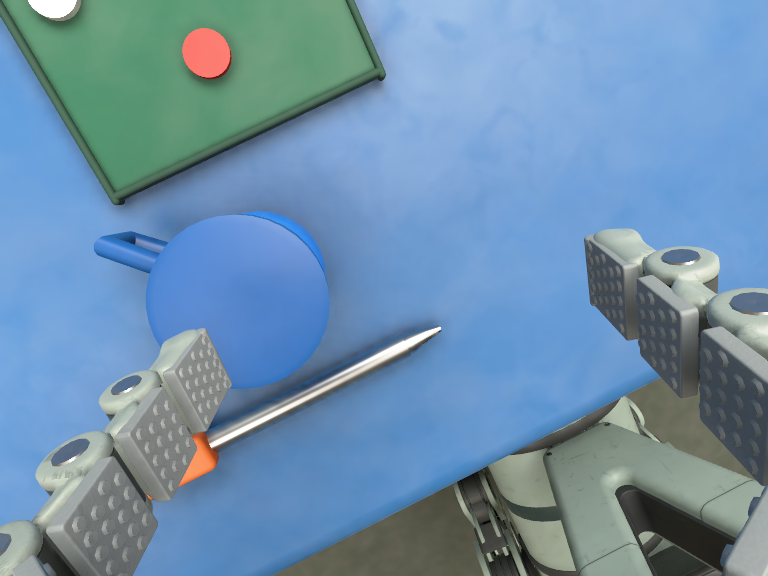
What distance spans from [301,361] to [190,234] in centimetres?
6.7

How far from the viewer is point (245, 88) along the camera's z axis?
24.2 cm

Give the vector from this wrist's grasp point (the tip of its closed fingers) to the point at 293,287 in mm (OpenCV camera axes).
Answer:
(-40, -8, 46)

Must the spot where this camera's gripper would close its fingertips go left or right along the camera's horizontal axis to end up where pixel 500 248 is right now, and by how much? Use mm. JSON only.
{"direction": "right", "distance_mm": 65}

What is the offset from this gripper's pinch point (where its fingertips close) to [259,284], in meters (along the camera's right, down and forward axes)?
(-0.053, -0.010, 0.044)

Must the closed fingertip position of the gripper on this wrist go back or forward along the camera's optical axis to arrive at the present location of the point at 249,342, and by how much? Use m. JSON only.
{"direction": "forward", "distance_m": 0.048}

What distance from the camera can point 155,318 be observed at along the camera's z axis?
191 millimetres

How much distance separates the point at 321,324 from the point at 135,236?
10.7 cm

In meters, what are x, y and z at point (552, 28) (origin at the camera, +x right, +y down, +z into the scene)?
(0.092, -0.141, 0.263)

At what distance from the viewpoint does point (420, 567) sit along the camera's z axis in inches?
51.45

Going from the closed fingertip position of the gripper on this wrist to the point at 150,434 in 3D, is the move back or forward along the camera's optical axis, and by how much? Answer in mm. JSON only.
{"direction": "back", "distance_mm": 34}

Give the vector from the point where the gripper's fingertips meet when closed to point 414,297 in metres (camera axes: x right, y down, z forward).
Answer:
(0.014, -0.003, 0.132)

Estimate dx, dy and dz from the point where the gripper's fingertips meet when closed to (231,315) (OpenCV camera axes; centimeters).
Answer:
(-6.5, 0.3, 4.5)

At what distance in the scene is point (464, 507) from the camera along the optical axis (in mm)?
960

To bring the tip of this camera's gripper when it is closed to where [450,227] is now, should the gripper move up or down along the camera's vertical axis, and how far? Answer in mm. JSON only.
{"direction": "up", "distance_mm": 43}

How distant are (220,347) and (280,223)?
0.193ft

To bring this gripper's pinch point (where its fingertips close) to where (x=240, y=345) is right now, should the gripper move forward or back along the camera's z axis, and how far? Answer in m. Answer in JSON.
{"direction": "forward", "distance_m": 0.047}

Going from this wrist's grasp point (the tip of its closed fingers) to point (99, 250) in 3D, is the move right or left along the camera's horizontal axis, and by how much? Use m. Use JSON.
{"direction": "left", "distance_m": 0.125}

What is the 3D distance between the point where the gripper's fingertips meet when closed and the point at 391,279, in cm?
12.9

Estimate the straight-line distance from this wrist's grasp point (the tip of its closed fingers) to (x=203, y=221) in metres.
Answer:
0.089
